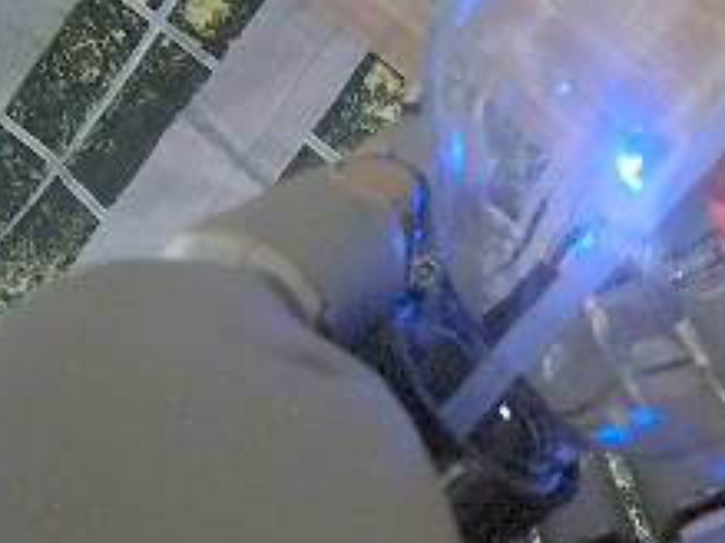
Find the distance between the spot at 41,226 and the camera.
About 101.9 cm
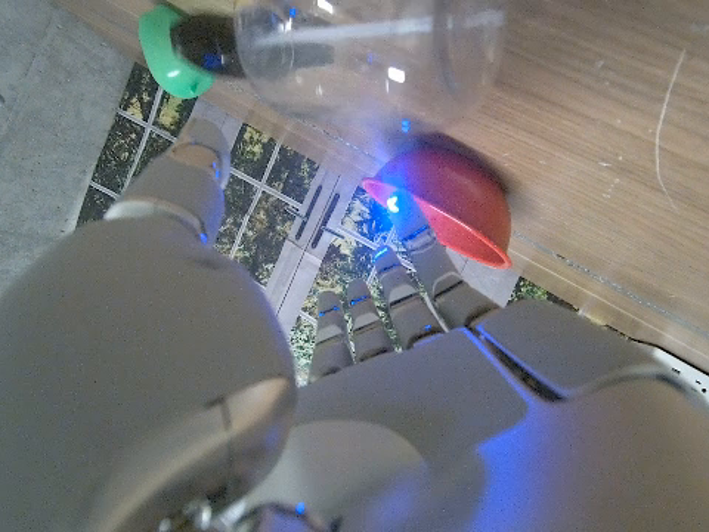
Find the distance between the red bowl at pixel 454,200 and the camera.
About 25.4 cm
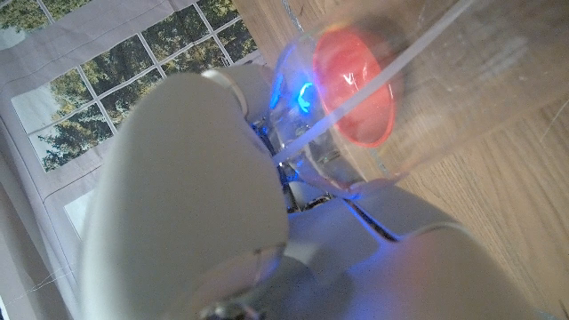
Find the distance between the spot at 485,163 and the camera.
About 20.2 cm
